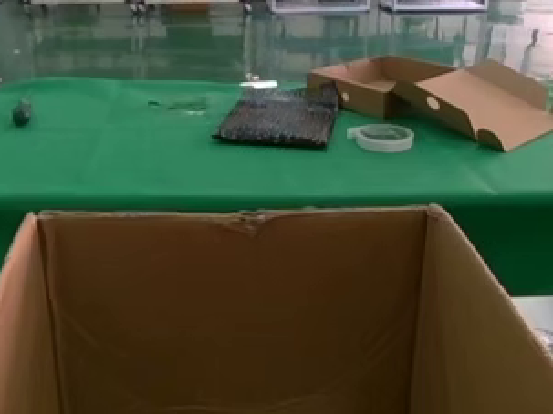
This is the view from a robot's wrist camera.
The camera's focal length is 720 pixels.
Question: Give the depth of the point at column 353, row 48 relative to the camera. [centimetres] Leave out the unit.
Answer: 532.2

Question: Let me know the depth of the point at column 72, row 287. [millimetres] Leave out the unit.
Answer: 430

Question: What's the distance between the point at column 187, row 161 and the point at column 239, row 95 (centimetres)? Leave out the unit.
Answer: 33.8

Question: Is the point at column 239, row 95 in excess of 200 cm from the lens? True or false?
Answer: False.

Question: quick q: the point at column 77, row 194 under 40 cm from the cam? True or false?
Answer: False.

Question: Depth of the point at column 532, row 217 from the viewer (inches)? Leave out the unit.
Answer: 37.0

